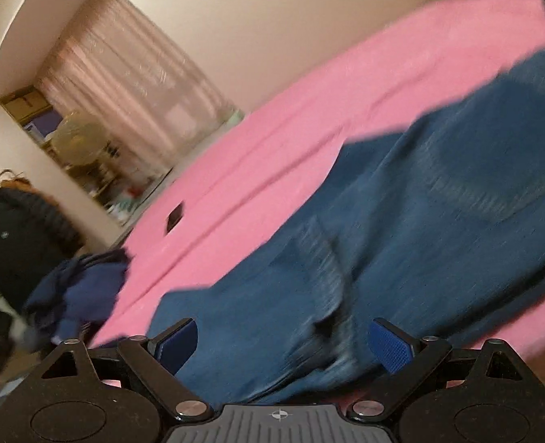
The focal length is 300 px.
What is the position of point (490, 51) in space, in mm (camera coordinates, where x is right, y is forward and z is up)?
(360, 348, 301)

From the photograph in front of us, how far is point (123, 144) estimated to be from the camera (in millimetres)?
2264

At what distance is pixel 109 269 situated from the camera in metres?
0.830

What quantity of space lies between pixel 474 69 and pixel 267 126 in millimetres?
645

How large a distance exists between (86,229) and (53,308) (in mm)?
1567

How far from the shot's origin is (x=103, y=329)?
0.669 metres

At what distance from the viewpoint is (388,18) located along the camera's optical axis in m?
1.152

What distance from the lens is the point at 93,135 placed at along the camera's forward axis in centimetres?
187.7

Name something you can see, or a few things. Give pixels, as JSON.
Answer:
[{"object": "dark jacket", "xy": [17, 232]}, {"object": "jeans", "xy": [442, 212]}]

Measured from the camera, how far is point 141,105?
7.273 ft

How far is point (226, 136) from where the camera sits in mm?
1402

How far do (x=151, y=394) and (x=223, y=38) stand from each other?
153.8 centimetres

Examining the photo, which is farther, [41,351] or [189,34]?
[189,34]

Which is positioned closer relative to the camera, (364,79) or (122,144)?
(364,79)

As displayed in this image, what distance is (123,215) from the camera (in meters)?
2.315

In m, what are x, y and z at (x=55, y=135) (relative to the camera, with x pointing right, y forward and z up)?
(-1.603, 1.740, 0.673)

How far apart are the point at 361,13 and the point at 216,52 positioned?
72.8cm

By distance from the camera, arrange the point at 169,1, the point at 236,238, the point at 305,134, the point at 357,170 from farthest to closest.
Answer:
the point at 169,1 > the point at 305,134 > the point at 236,238 > the point at 357,170
